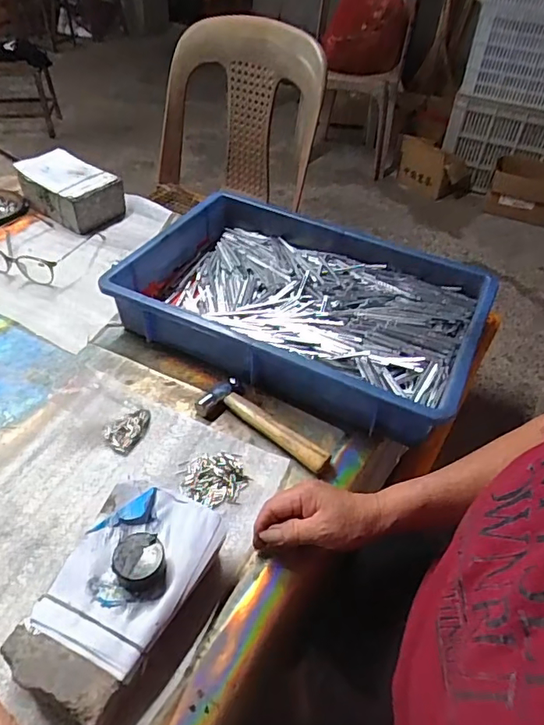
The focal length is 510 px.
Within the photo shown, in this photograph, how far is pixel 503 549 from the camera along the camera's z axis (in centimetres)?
28.9

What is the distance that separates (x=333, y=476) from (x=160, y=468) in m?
0.177

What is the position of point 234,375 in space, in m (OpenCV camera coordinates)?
(-0.043, 0.015, 0.597)

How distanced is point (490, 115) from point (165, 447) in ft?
5.223

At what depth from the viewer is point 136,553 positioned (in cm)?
39.0

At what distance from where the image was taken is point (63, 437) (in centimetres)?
53.0

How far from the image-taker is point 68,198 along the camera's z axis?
0.765m

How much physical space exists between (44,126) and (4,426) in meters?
2.045

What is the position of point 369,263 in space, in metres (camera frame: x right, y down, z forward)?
(0.132, -0.135, 0.693)

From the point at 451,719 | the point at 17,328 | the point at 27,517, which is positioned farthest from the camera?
the point at 17,328

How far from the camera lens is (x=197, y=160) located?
2176mm

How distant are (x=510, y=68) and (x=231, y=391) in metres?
1.507

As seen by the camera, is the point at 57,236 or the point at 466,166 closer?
the point at 57,236

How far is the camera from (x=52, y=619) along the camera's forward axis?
1.217 ft

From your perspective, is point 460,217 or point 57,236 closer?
point 57,236

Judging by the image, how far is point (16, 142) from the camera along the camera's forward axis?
224.2 cm

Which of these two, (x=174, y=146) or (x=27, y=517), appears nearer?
(x=27, y=517)

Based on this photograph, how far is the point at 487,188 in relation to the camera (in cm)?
171.2

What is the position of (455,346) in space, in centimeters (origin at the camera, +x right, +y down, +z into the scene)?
(21.3, -1.9, 59.2)

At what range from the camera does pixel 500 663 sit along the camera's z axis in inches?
9.86

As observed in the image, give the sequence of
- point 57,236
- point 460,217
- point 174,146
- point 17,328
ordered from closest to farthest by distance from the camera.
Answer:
1. point 17,328
2. point 57,236
3. point 174,146
4. point 460,217

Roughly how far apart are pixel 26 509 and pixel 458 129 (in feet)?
5.774

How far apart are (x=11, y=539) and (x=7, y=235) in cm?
51.8
